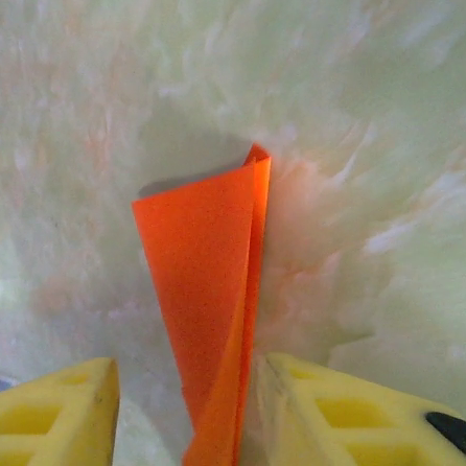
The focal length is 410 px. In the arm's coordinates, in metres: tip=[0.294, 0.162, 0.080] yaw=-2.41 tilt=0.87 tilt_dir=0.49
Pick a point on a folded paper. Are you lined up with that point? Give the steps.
Folded paper: at (203, 278)
Spot straight below the gripper: (343, 286)
Offset right in the image ≈ -0.062 m
Offset up in the image ≈ -0.014 m
Image right, in the arm's axes = (cos(yaw), sin(yaw)) = (cos(-2.41), sin(-2.41)) = (-0.744, -0.668)
Image up, in the arm's axes = (-sin(yaw), cos(yaw)) = (0.668, -0.744)
Move = offset right · image right + offset up · image up = -0.062 · (-0.744, -0.668) + (-0.014) · (0.668, -0.744) = (0.037, 0.052) m
Target = tip + move = (0.294, 0.162) + (0.037, 0.052) = (0.331, 0.214) m
Length of the move = √(0.037² + 0.052²) = 0.064 m
Lined up (within 0.02 m)? 0.064 ≥ 0.02, so no
